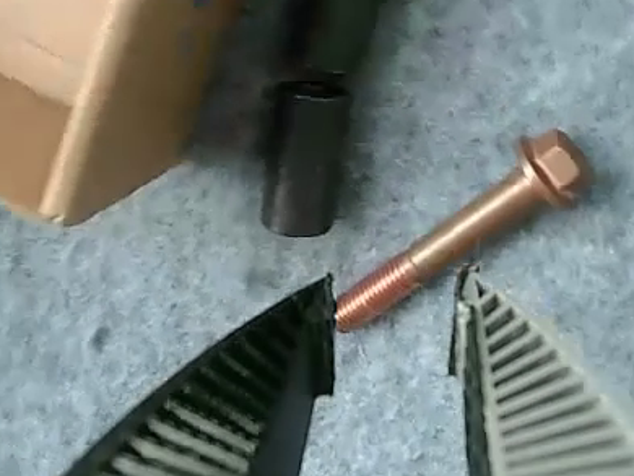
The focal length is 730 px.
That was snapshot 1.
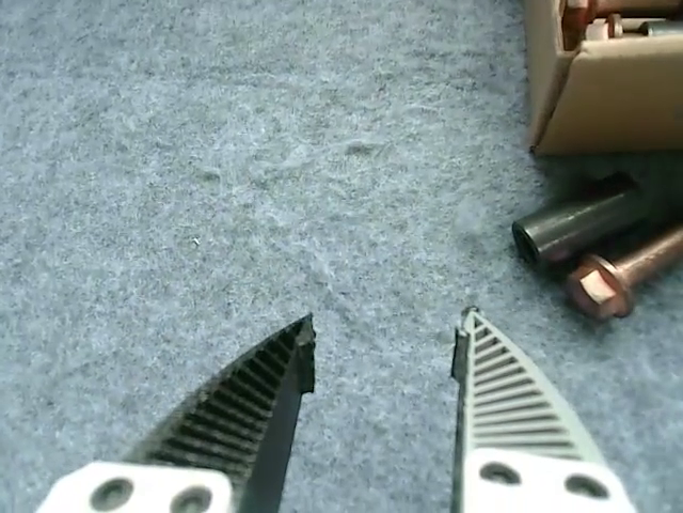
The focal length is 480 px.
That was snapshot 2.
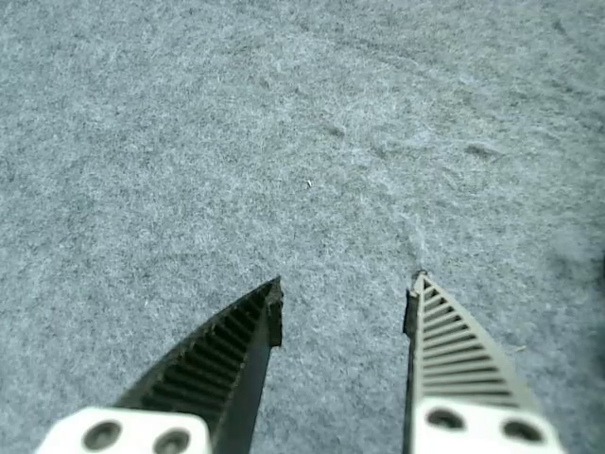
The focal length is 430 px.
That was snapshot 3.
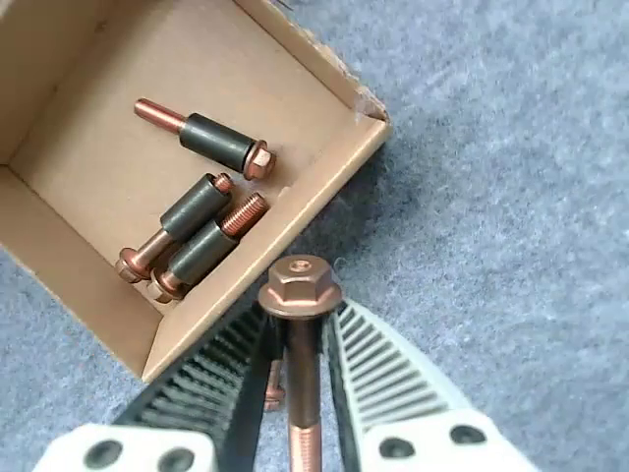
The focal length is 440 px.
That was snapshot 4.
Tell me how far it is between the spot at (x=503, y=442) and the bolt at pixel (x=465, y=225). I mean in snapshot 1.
8.6cm

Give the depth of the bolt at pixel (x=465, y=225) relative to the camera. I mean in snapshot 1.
16.9cm

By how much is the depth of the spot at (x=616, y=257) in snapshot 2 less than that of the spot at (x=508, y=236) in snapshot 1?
3.7cm

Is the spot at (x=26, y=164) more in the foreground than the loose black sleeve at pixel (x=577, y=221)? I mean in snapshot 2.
no

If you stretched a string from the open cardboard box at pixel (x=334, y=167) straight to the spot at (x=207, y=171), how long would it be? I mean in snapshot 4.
8.3cm

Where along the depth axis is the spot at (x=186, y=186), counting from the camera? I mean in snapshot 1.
19.2cm

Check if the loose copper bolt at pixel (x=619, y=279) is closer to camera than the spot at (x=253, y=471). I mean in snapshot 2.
no

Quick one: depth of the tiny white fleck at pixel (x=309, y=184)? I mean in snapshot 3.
18.1cm

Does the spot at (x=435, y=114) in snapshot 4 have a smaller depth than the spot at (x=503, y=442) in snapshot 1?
no

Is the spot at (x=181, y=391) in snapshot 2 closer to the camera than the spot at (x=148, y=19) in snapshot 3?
yes

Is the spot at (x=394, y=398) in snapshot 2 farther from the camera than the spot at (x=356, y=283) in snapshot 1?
no

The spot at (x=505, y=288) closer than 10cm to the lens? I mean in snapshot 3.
no

